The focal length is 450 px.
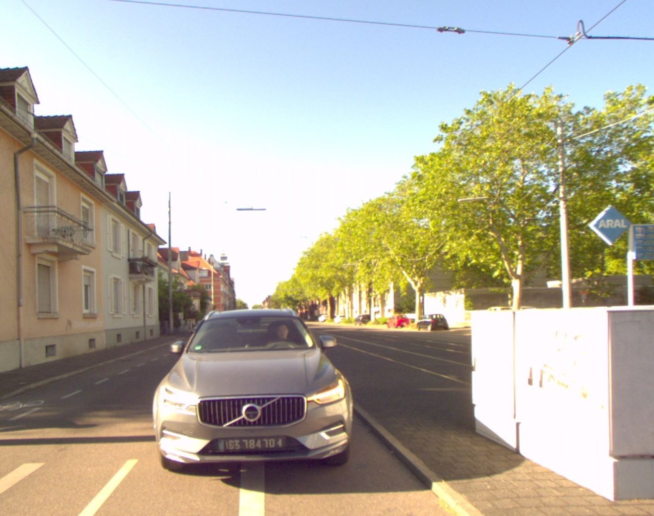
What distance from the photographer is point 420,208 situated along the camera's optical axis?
118 ft

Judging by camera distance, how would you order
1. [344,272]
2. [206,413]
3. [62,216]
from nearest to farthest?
1. [206,413]
2. [62,216]
3. [344,272]

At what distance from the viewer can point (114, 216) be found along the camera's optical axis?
22864mm

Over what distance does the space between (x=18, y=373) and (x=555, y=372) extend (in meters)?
13.8

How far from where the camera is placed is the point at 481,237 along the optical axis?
36305 millimetres

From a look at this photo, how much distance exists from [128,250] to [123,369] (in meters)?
12.8

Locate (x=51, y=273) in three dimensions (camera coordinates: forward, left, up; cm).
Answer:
(1521, 1016, -48)

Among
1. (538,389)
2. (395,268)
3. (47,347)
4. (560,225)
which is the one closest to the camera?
(538,389)

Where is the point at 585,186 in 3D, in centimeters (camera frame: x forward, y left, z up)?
(3029, -1455, 387)

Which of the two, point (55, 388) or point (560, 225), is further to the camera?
point (560, 225)

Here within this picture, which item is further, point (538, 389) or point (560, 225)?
point (560, 225)

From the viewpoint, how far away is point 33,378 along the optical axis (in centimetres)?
1093

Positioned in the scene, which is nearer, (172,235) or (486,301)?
(172,235)

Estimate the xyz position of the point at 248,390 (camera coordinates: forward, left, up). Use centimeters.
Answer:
(389, 73, -120)

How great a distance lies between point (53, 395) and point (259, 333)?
6801 millimetres

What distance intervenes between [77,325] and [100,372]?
484 centimetres

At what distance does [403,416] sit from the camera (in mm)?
6850

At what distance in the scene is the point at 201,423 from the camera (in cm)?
353

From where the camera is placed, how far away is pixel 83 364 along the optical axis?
47.1 feet

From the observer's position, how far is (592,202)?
2866cm

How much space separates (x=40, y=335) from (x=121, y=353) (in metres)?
5.47

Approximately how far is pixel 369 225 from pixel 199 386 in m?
43.3

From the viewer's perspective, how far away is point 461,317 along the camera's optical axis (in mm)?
44819
